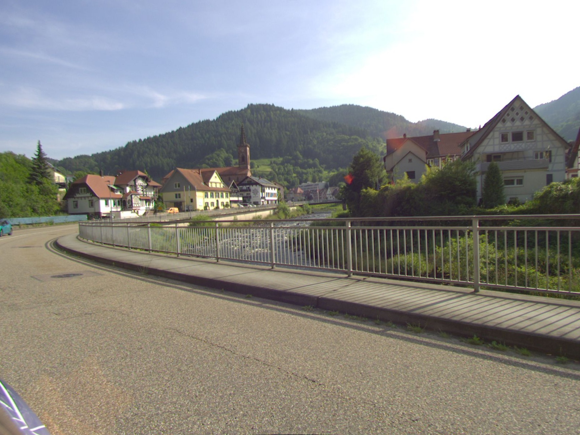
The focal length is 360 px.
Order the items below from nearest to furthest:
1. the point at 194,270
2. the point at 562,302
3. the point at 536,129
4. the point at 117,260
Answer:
1. the point at 194,270
2. the point at 117,260
3. the point at 562,302
4. the point at 536,129

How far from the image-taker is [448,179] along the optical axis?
39303mm

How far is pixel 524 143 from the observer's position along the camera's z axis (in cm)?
4212

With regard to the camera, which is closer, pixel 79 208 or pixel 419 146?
pixel 419 146

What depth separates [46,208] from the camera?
65048 mm

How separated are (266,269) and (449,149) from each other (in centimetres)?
6848

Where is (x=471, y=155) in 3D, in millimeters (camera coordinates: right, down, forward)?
(22468, -7424, 44251)

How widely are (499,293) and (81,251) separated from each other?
25315 mm

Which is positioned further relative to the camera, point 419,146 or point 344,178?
point 419,146

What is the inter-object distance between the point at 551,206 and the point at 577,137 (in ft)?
81.8

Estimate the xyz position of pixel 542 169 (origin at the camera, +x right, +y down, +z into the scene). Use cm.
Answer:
(2707, -495, 3833)

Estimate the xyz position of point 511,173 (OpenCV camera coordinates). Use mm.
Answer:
(24293, -4724, 39318)

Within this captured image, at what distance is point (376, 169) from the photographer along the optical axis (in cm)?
5372

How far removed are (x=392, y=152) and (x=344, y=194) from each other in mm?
22118

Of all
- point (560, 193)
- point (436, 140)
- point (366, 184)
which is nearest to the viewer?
point (560, 193)

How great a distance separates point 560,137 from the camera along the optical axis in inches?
1597

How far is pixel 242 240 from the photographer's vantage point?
9856 mm

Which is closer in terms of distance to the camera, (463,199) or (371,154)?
(463,199)

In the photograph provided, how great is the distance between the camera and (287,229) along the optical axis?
8.46 m

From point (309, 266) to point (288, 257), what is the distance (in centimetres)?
65

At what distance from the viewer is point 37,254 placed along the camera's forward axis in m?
19.2

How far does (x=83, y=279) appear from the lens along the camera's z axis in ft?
34.1

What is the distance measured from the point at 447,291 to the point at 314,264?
2186cm
